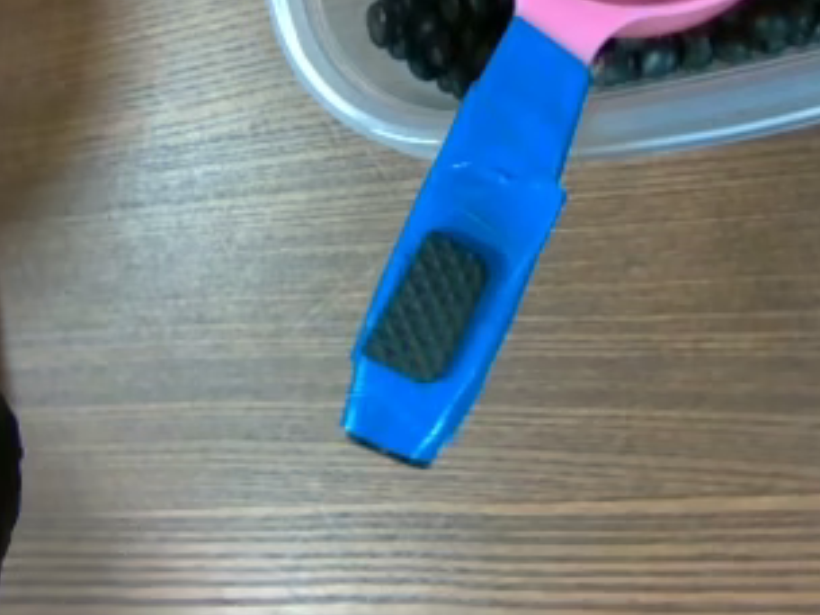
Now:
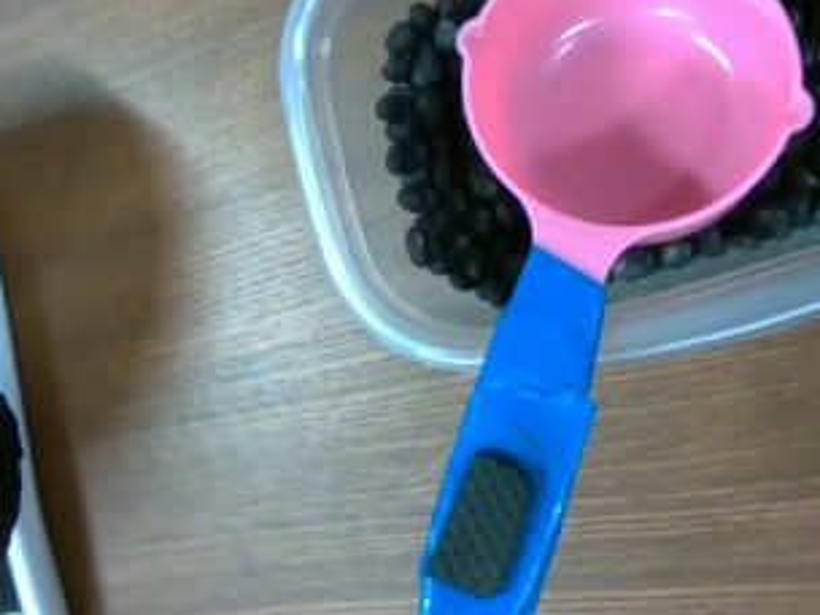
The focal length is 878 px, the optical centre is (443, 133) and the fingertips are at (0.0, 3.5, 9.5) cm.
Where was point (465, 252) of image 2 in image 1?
[430, 38]
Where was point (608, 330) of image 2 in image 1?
[586, 115]
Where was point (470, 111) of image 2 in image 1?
out of view
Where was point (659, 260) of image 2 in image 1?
[639, 66]
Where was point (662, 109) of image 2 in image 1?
out of view
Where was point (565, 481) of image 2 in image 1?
[520, 269]
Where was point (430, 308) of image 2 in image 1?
[388, 86]
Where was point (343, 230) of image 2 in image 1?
out of view
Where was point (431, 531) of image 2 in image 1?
[368, 318]
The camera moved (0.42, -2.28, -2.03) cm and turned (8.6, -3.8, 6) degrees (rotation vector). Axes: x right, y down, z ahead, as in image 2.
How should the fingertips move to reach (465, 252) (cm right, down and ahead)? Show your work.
Match in image 1: (430, 38)
Lens distortion: small
Corrected for the turn = (430, 38) rotated by (-8.6, 3.8, -6) degrees = (485, 169)
Shift in y = 169 - 252 = -83 px
Pixels from centre = 169 - 133 = 36 px
Depth = (focal length * move down - pixels from centre * move ahead) / shift = (878 * (-2.28) - 36 * (-2.03)) / (-83) = (-2001.84 - (-73.08)) / (-83) = -1928.76 / (-83) = 23.2 cm
Right of the camera = (x - centre x) * depth / focal length = (465 - 443) * 23.2 / 878 = 0.6 cm
Down from the camera = (y - centre y) * depth / focal length = (252 - 133) * 23.2 / 878 = 3.1 cm
Offset = (right, down, depth) - fingertips = (0.6, 3.1, 23.2) - (0.0, 3.5, 9.5) = (0.6, -0.4, 13.7) cm
Between the fingers? no
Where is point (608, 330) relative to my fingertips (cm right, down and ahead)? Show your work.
Match in image 1: (586, 115)
Lens distortion: small
Corrected for the turn = (586, 115) rotated by (-8.6, 3.8, -6) degrees = (652, 230)
Shift in y = 230 - 330 = -100 px
Pixels from centre = 230 - 133 = 97 px
Depth = (focal length * move down - pixels from centre * move ahead) / shift = (878 * (-2.28) - 97 * (-2.03)) / (-100) = (-2001.84 - (-196.91)) / (-100) = -1804.93 / (-100) = 18.0 cm
Right of the camera = (x - centre x) * depth / focal length = (608 - 443) * 18.0 / 878 = 3.4 cm
Down from the camera = (y - centre y) * depth / focal length = (330 - 133) * 18.0 / 878 = 4.0 cm
Offset = (right, down, depth) - fingertips = (3.4, 4.0, 18.0) - (0.0, 3.5, 9.5) = (3.4, 0.5, 8.5) cm
Between the fingers? no
